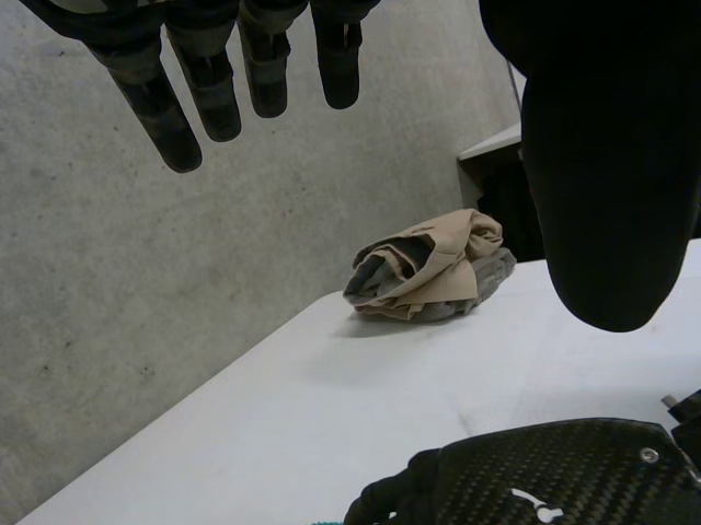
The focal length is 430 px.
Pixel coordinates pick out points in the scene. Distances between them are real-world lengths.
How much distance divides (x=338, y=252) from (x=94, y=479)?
68.4 cm

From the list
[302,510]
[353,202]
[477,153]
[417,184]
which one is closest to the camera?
[302,510]

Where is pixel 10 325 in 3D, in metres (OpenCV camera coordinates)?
(-0.440, 0.076, 0.549)

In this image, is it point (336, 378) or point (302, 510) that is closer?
point (302, 510)

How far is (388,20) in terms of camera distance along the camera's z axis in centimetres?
143.6

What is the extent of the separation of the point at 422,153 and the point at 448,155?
0.214 m

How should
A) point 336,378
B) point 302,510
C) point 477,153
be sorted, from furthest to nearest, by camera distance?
point 477,153 → point 336,378 → point 302,510

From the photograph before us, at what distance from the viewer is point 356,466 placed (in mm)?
392

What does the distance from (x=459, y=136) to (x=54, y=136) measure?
1492 millimetres

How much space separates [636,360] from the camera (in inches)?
15.45

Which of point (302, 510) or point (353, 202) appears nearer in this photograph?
point (302, 510)

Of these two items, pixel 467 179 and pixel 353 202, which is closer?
pixel 353 202

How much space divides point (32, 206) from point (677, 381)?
767 mm

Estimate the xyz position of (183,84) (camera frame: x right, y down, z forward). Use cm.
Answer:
(-31.1, -33.7, 79.1)

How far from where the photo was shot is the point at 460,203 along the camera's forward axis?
1694 millimetres

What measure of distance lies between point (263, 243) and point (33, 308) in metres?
0.419

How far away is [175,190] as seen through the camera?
756mm

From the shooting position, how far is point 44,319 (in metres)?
0.578

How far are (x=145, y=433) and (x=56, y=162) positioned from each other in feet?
1.373

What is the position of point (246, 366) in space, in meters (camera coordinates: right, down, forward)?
(-0.182, 0.175, 0.746)

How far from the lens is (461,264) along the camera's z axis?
24.04 inches

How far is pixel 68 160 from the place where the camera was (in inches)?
24.75

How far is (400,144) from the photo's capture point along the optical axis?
138.7 centimetres
